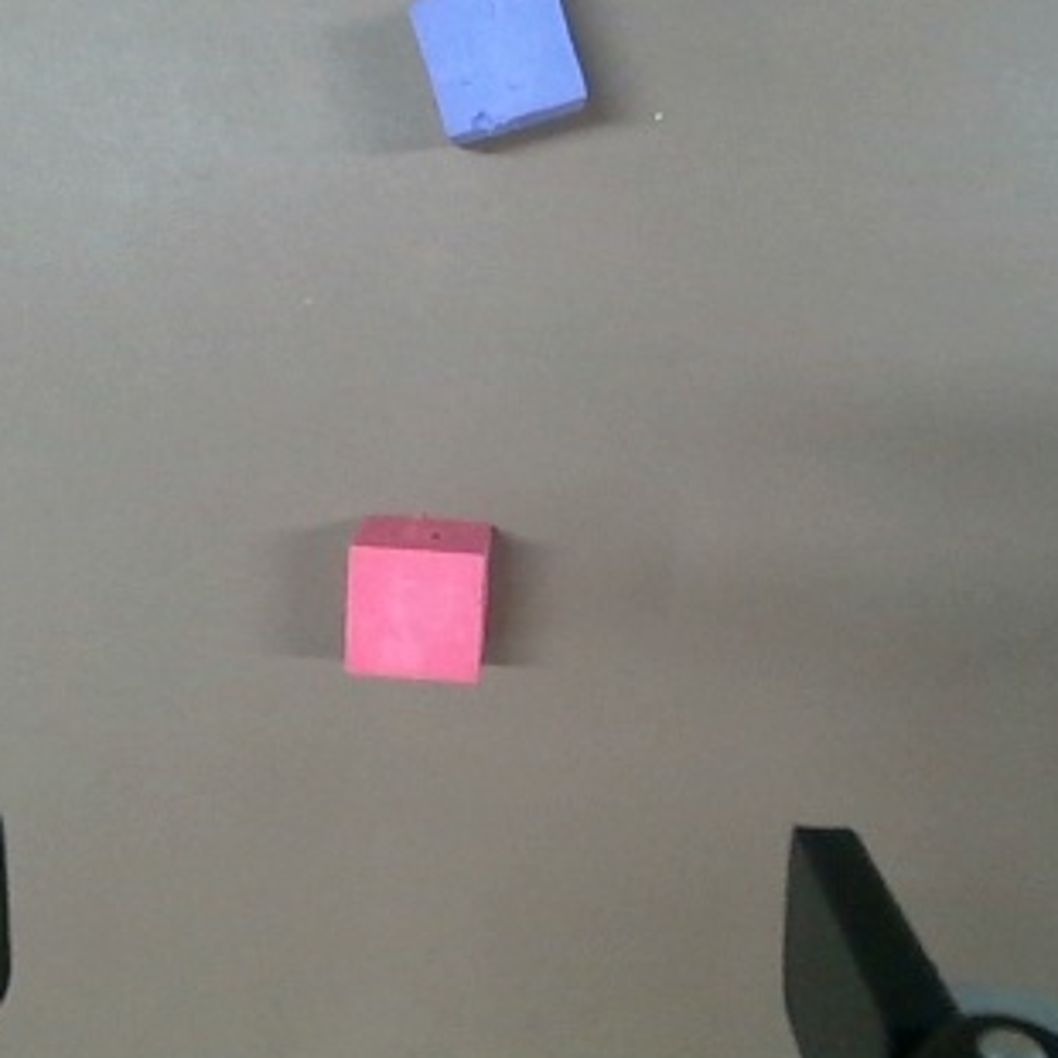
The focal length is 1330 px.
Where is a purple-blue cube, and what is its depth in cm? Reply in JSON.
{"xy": [496, 46], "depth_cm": 54.9}
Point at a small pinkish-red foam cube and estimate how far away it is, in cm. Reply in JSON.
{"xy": [414, 564], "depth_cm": 57.9}
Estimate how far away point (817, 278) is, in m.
0.615
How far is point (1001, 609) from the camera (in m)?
0.630
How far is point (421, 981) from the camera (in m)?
0.668
